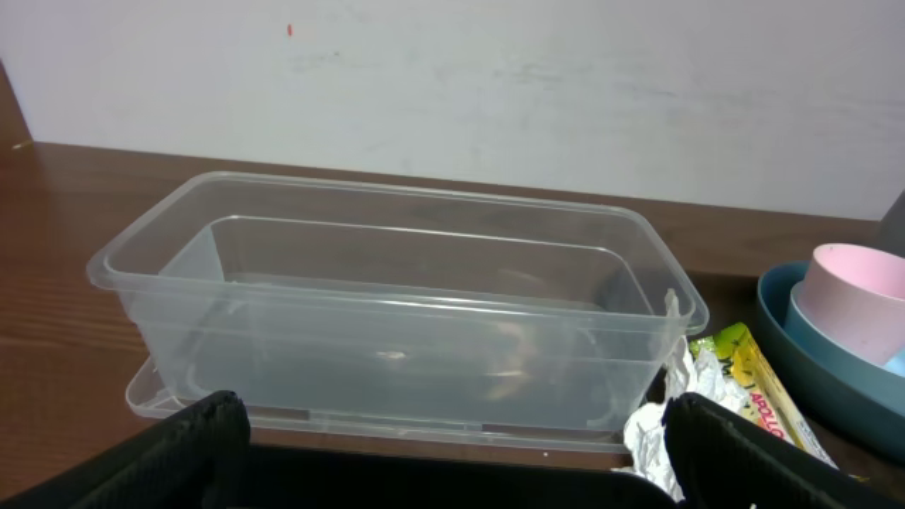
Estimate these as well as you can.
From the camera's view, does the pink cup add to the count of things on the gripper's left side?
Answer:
no
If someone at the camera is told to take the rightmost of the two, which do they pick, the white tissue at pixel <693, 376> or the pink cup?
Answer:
the pink cup
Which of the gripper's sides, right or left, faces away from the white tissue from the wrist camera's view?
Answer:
left
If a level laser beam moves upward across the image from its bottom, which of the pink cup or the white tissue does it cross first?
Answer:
the white tissue
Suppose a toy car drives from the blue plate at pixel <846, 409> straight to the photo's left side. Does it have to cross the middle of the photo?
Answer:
yes
